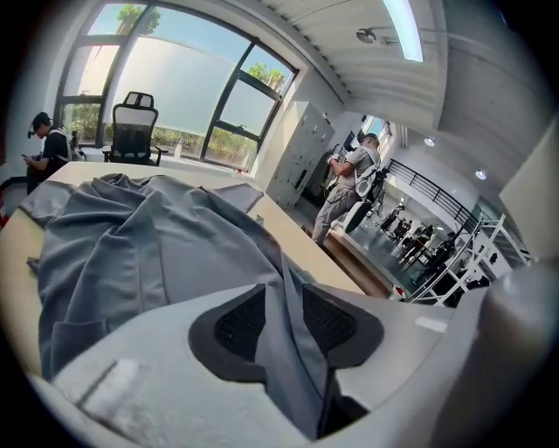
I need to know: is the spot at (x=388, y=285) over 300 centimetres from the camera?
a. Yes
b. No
b.
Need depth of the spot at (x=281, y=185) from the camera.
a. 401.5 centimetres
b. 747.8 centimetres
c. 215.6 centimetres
c.
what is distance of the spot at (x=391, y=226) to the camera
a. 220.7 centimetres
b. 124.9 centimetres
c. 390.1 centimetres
c.
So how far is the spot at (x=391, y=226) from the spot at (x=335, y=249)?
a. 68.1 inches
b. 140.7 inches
b.
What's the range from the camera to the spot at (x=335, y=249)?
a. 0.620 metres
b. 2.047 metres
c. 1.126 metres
b.
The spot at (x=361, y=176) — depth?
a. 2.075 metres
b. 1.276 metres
b.
